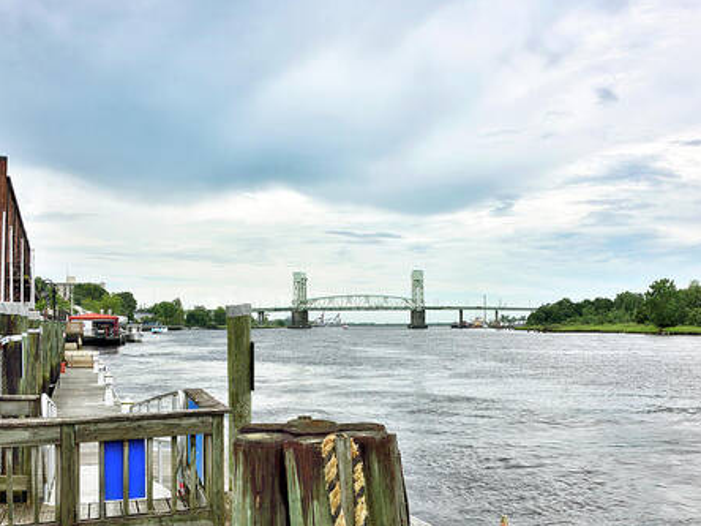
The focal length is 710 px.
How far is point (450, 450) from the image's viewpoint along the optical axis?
25.2 meters

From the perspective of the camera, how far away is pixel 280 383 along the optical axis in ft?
170

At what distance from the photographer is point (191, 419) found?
7191 millimetres

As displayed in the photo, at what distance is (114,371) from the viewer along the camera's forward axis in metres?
56.5

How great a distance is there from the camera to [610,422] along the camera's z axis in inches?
1309

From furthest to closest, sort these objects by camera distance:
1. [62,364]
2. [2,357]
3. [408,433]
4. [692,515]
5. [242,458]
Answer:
[62,364] > [408,433] > [692,515] > [2,357] > [242,458]

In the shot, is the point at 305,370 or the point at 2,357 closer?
the point at 2,357

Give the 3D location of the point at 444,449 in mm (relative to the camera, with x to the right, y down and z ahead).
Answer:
(3358, 6668, 25469)

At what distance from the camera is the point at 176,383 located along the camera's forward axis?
156 feet

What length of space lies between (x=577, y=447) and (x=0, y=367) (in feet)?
67.7

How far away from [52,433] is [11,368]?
9.60 metres

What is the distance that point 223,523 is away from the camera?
7.14 m

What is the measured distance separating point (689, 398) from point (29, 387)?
3928 centimetres

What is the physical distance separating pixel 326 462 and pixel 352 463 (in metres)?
0.16

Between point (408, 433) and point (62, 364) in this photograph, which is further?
point (62, 364)

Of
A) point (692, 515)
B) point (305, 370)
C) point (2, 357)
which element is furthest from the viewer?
point (305, 370)

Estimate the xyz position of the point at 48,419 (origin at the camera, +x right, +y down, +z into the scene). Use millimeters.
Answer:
(-2814, 1457, 6604)

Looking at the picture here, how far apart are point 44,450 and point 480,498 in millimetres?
12100

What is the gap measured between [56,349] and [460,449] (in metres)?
17.6

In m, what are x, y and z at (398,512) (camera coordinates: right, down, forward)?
(0.28, 1.46, 4.15)

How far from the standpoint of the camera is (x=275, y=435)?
409 cm

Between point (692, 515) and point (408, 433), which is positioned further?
point (408, 433)

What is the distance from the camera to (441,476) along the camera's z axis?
2105 centimetres
